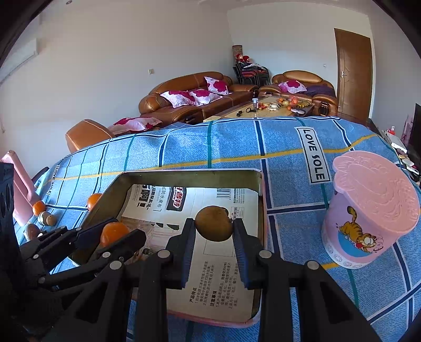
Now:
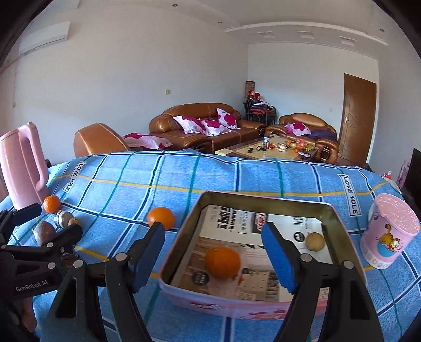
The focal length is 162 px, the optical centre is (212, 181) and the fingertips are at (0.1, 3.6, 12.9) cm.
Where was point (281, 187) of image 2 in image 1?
[209, 153]
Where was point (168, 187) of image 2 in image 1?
[109, 173]
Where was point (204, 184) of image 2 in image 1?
[134, 164]
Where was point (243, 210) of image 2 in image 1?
[161, 185]
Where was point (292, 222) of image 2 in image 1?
[215, 195]
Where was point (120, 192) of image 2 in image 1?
[80, 185]
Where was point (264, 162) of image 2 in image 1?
[195, 128]
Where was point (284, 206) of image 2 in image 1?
[197, 178]
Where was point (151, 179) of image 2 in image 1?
[99, 168]
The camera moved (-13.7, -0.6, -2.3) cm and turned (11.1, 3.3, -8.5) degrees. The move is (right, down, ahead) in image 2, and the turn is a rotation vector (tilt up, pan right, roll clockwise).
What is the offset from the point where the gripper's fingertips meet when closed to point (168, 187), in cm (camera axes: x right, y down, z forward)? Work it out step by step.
In image 1: (109, 173)
Lens distortion: too large to triangulate
Estimated depth ≈ 28.1 cm
Right of the camera ≈ -7.9 cm
Down from the camera ≈ 1.2 cm
Offset = (right, down, depth) - fingertips = (-7.9, 1.2, 28.1) - (0.1, 3.6, 12.9) = (-8.0, -2.4, 15.2) cm
Between the fingers? no
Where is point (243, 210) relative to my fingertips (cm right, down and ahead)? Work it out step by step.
In image 1: (161, 185)
Lens distortion: small
Corrected for the turn = (161, 185) rotated by (-11.1, -3.3, 8.5) degrees = (147, 209)
Shift in x = 147 - 243 = -96 px
Pixels from centre = 147 - 212 = -65 px
Depth = (focal length · move right - pixels from centre · move ahead) / shift = (162 · (-13.7) - (-65) · (-2.3)) / (-96) = (-2219.4 - 149.5) / (-96) = -2368.9 / (-96) = 24.7 cm
Right of the camera ≈ 4.9 cm
Down from the camera ≈ 4.5 cm
Offset = (right, down, depth) - fingertips = (4.9, 4.5, 24.7) - (0.1, 3.6, 12.9) = (4.8, 0.9, 11.8) cm
Between the fingers? no
